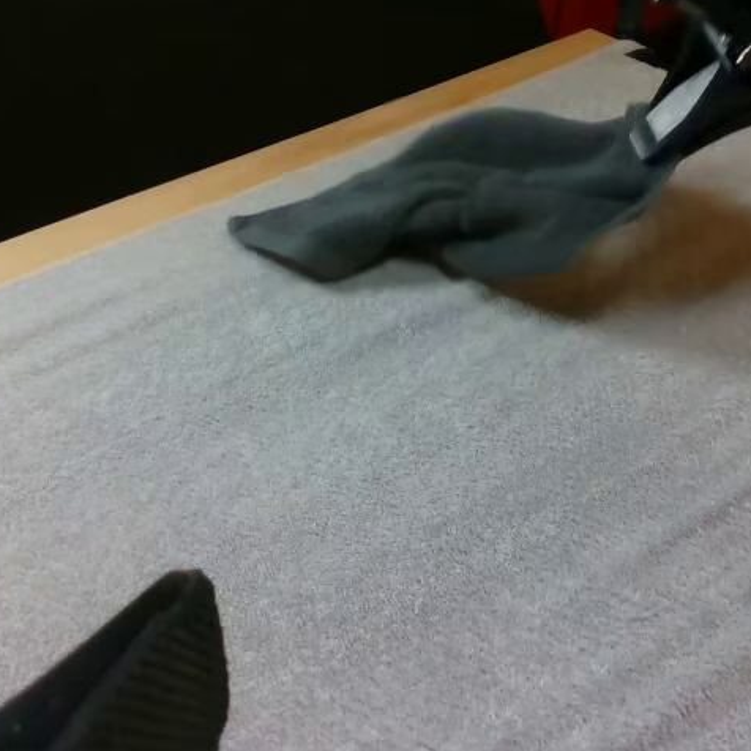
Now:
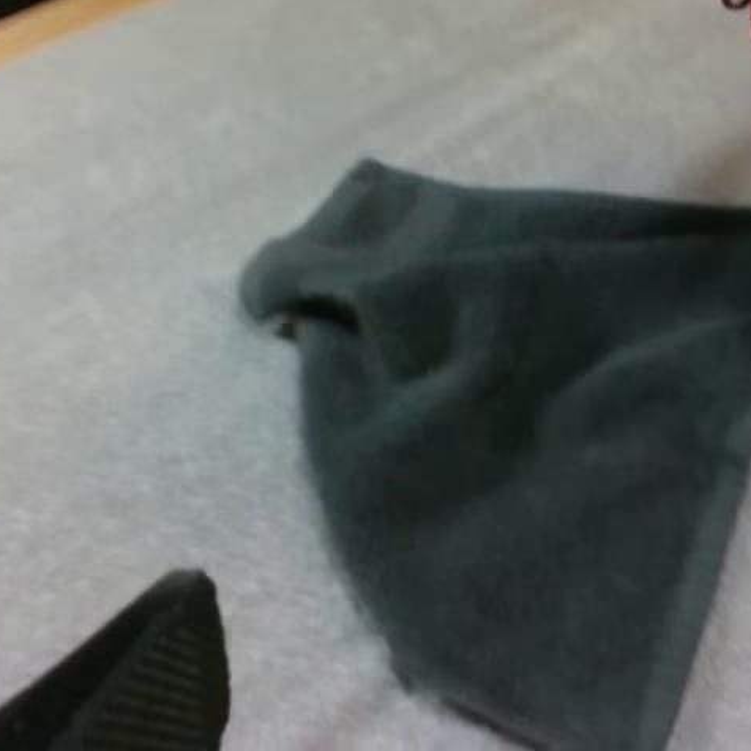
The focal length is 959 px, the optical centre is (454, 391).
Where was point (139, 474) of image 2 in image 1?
[278, 607]
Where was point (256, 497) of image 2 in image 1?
[383, 640]
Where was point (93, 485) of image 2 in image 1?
[236, 613]
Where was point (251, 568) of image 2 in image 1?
[374, 711]
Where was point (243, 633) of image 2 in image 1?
out of view
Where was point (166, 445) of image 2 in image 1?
[304, 581]
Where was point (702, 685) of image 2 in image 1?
out of view
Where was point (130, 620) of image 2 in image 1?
on the gripper
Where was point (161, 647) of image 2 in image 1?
on the gripper
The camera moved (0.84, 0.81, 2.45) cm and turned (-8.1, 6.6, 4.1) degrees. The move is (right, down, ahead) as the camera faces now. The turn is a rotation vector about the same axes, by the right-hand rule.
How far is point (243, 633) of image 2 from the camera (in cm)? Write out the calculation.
Match in image 1: out of view, so can't triangulate
Depth ≈ 36.5 cm
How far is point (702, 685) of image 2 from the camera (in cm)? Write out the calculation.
Match in image 1: out of view, so can't triangulate
Depth ≈ 34.8 cm
